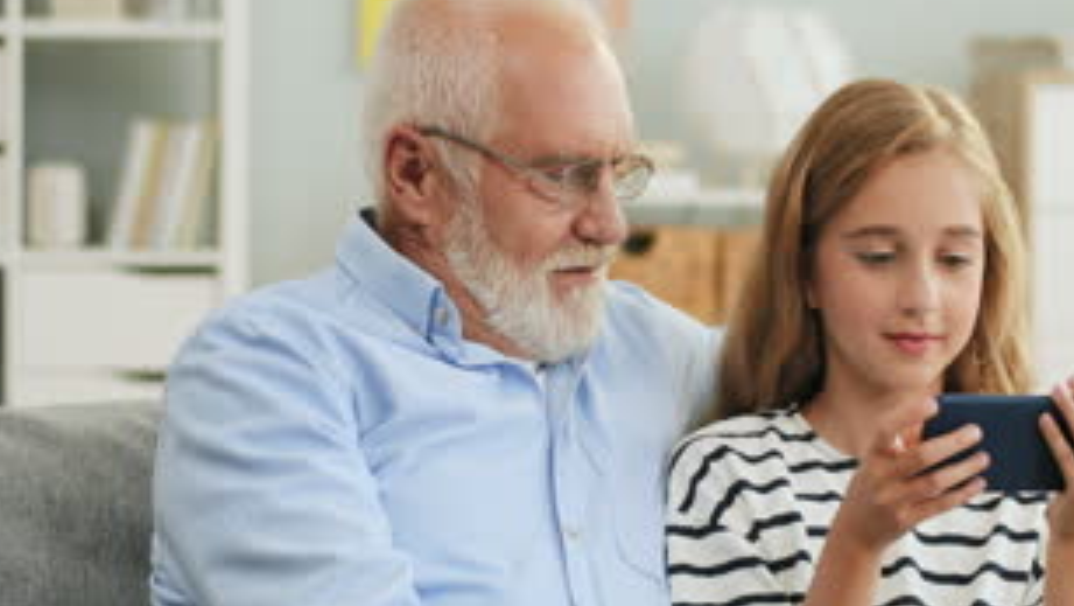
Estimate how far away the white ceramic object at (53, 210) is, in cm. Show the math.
Opposite edges: (57, 160), (57, 249)
True size ≈ 19.4 cm
Size in the image = 249 - 160 = 89 px
Focal length ≈ 2100 px
Depth = focal length × true size / size in the image = 2100 × 19.4 / 89 = 457.8 cm
